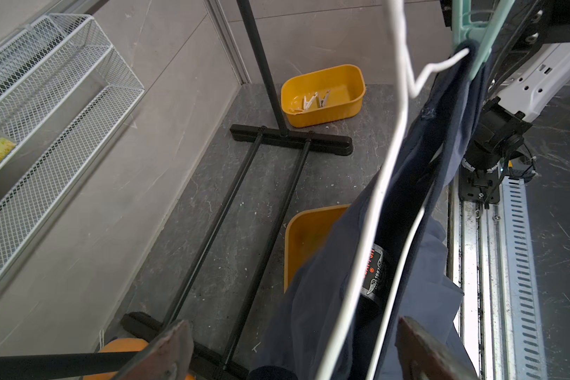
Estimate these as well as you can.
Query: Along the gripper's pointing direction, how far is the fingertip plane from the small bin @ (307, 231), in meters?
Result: 0.390 m or so.
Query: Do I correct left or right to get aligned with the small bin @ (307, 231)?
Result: I'd say right.
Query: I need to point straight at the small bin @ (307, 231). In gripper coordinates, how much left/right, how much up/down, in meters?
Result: You'd move 0.036 m right and 0.214 m down.
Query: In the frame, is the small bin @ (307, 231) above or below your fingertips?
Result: In the frame, the small bin @ (307, 231) is above the fingertips.
